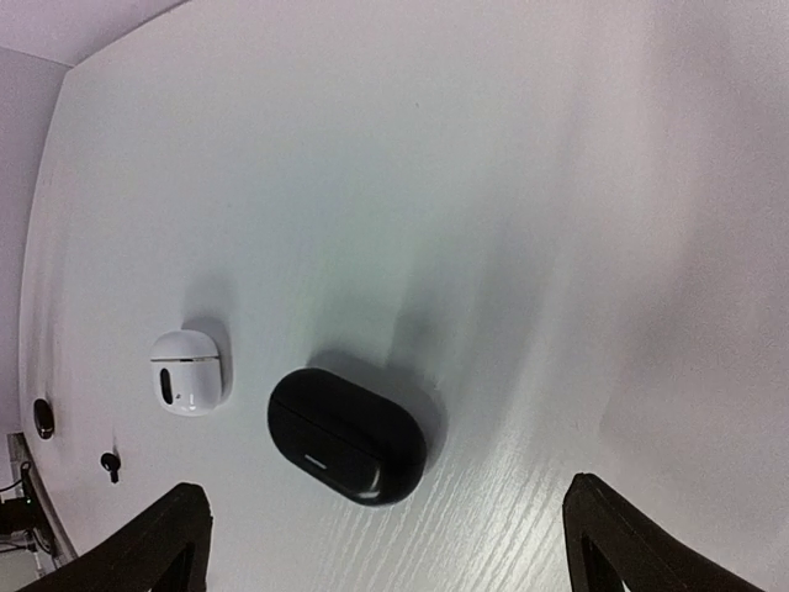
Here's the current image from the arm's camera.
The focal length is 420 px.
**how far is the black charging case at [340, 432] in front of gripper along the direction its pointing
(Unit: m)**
0.042 m

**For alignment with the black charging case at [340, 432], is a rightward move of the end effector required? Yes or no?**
no

